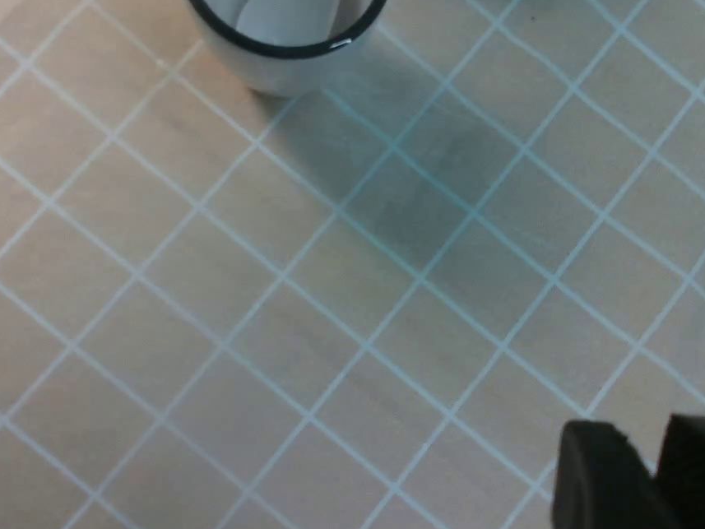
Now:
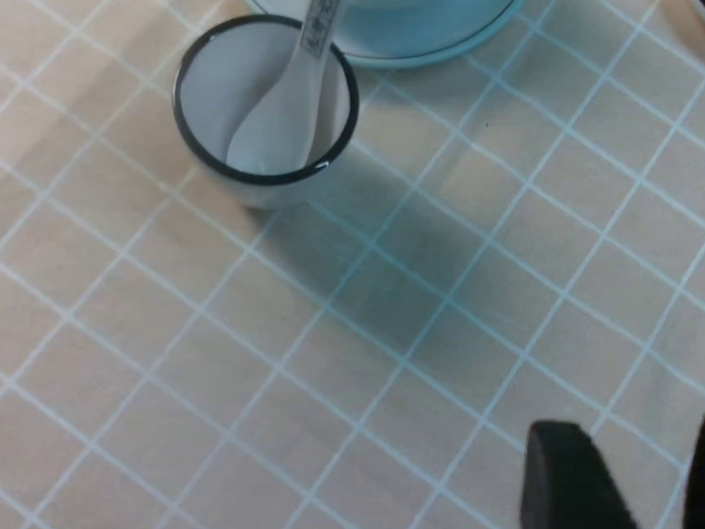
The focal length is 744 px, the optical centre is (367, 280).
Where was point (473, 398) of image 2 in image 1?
[494, 323]
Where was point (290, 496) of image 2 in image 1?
[288, 415]
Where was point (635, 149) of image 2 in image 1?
[694, 58]
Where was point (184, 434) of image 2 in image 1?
[175, 342]
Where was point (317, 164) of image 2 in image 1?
[340, 40]
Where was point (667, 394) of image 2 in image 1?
out of view
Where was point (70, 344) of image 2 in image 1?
[51, 234]
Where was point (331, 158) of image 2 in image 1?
[356, 34]
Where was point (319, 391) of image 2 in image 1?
[326, 304]
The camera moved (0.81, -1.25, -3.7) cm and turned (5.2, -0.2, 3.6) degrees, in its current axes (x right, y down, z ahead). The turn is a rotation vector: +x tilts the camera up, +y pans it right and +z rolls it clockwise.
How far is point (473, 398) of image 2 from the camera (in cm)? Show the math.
Same point in image 1: (494, 323)
Lens distortion: small
With the camera's turn undone = (494, 323) rotated by (-5.2, 0.2, -3.6) degrees = (502, 383)
Disparity in x = 502 - 473 = 29 px
Pixels from centre = 502 - 367 = 135 px
Depth = (focal length * move right - pixels from centre * move ahead) / disparity = (744 * 0.81 - 135 * (-3.7)) / 29 = (602.64 - (-499.5)) / 29 = 1102.14 / 29 = 38.0 cm
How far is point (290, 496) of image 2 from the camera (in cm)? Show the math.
Same point in image 1: (288, 415)
Lens distortion: small
With the camera's turn undone = (288, 415) rotated by (-5.2, 0.2, -3.6) degrees = (300, 491)
Disparity in x = 300 - 290 = 10 px
Pixels from centre = 300 - 367 = -67 px
Depth = (focal length * move right - pixels from centre * move ahead) / disparity = (744 * 0.81 - (-67) * (-3.7)) / 10 = (602.64 - 247.9) / 10 = 354.74 / 10 = 35.5 cm
